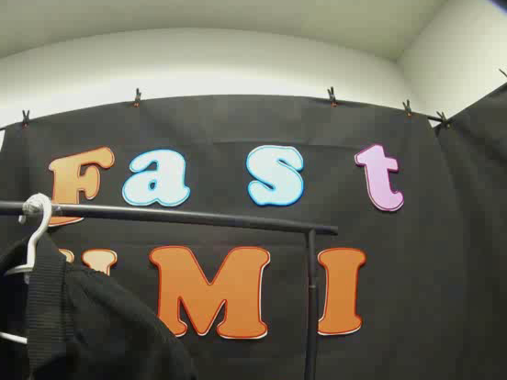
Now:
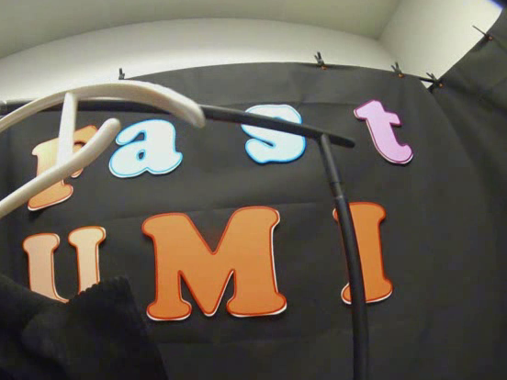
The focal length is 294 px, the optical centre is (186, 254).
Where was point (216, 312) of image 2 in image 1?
[207, 333]
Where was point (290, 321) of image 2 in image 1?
[269, 345]
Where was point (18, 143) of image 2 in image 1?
[34, 157]
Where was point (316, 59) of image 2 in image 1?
[328, 94]
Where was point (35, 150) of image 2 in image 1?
[51, 166]
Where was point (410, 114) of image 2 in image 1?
[409, 159]
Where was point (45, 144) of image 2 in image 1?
[61, 161]
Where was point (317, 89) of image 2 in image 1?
[324, 129]
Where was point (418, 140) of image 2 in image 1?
[411, 188]
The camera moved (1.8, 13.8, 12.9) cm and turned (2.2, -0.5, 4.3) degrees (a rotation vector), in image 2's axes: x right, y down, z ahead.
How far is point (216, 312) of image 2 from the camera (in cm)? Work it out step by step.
Match in image 1: (207, 333)
Lens distortion: too large to triangulate
Depth by eye ≈ 75.1 cm
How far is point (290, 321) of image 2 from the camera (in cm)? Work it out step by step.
Match in image 1: (269, 345)
Lens distortion: too large to triangulate
Depth by eye ≈ 71.1 cm
